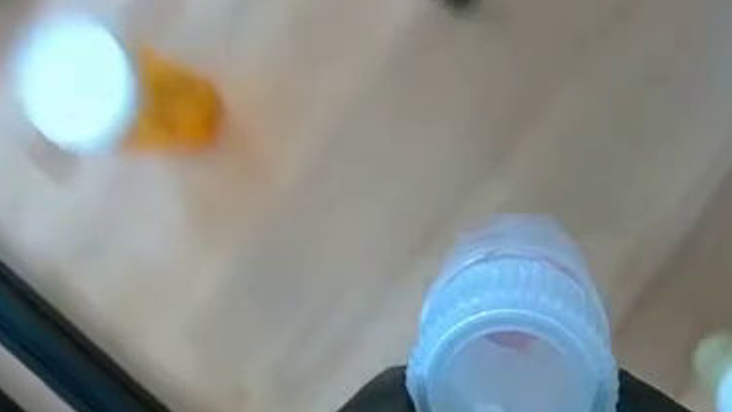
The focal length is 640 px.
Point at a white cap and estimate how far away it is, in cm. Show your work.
Pixel: (73, 68)
Edges: (76, 16), (76, 150)
Size in pixels = 150 − 16 = 134 px
Real size ≈ 4.8 cm
Depth = focal length × real size / size in pixels = 640 × 4.8 / 134 = 22.9 cm
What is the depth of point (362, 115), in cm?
29.3
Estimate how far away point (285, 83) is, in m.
0.296
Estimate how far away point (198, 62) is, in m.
0.301
